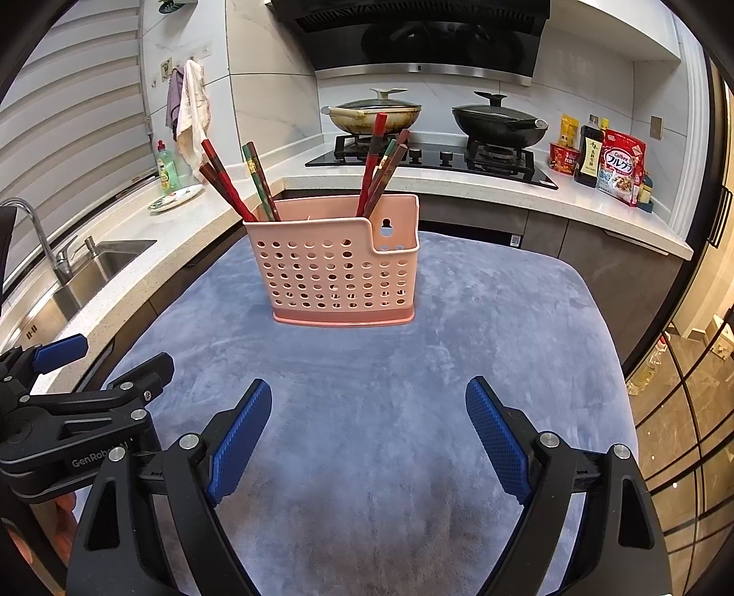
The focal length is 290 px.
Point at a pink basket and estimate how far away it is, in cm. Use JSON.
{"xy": [325, 274], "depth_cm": 30.5}
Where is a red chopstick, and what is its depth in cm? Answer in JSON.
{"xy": [378, 129], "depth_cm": 19.8}
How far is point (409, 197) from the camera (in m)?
0.300
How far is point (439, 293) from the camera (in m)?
0.397
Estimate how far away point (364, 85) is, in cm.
95.1
